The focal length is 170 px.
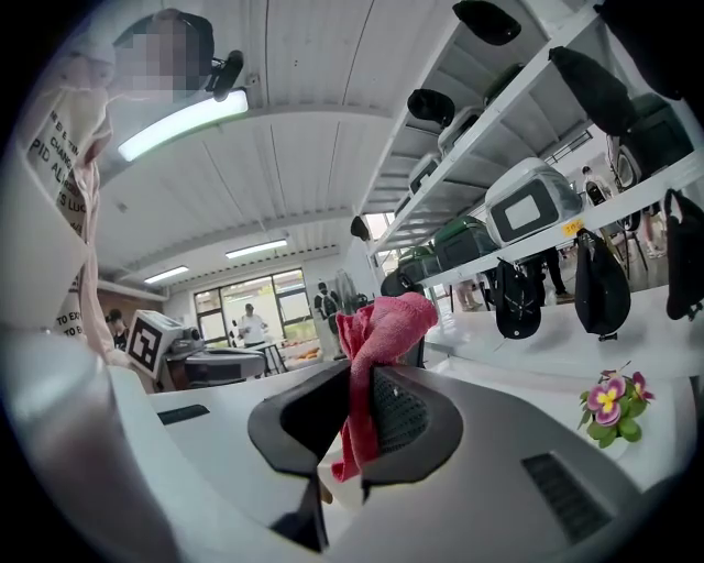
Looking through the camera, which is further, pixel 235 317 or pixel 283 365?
pixel 235 317

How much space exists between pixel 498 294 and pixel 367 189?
3.933 ft

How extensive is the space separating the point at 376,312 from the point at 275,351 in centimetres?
347.7

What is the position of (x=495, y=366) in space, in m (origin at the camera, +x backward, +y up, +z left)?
(-0.518, -0.346, -0.545)

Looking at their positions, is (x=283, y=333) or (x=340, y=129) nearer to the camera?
(x=340, y=129)

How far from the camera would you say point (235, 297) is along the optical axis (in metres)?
3.880

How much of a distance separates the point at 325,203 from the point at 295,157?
1.141 metres

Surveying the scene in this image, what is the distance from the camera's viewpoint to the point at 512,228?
45.4cm

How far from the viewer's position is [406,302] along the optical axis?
108mm

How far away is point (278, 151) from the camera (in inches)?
60.27

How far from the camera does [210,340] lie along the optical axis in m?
3.439

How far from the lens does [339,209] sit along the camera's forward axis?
3131 mm

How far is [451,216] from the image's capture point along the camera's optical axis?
1152mm

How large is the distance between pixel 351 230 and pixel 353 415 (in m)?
1.568

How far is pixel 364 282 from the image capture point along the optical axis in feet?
16.129

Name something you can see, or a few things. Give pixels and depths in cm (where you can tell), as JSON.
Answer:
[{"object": "pink cloth", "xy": [382, 322], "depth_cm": 10.2}, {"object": "flower", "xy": [611, 401]}]

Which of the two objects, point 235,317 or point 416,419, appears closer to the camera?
point 416,419

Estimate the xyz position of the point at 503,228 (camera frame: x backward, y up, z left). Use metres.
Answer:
(-0.488, 0.196, -0.526)
